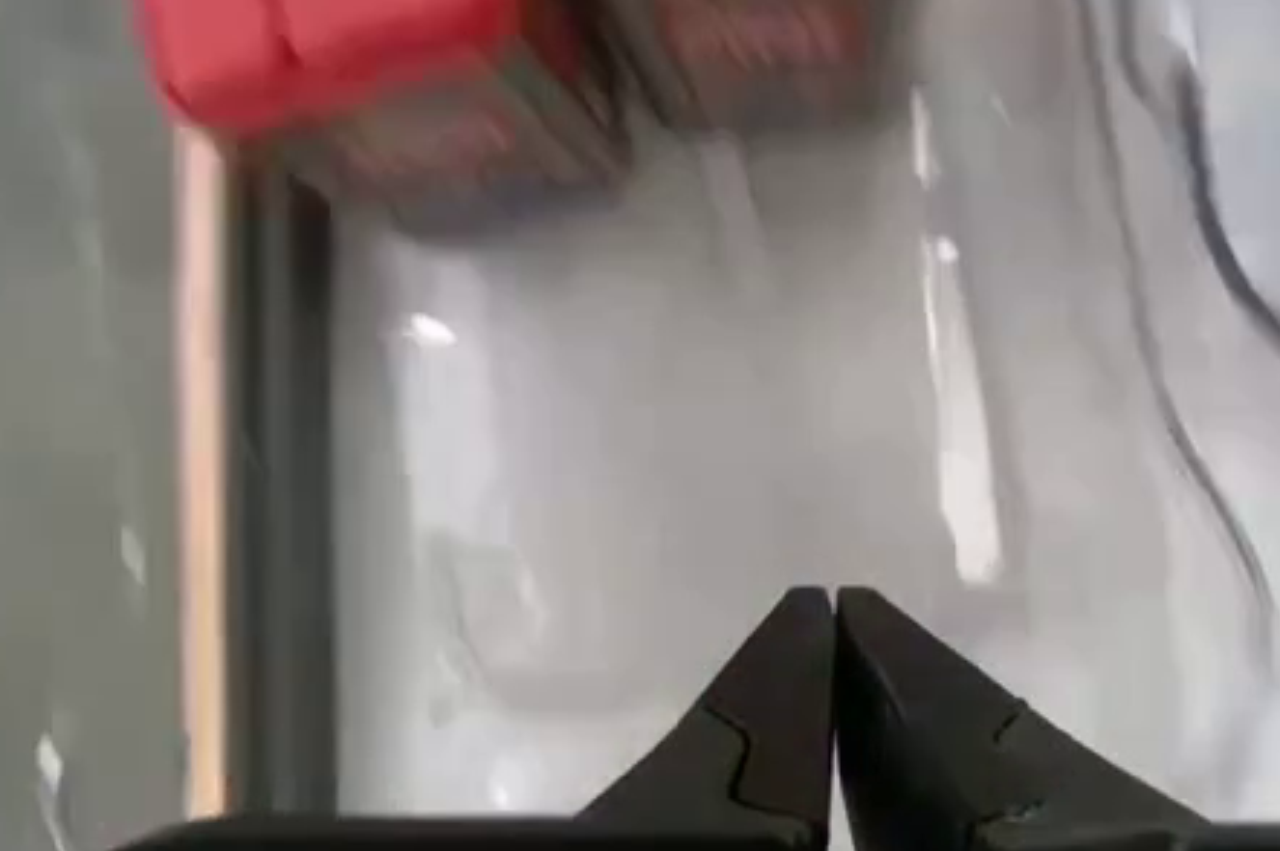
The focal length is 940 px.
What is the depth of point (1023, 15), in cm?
22.2
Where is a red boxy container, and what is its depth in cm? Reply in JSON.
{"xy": [389, 59], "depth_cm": 15.3}
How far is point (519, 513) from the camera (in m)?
0.235
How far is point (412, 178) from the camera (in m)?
0.201
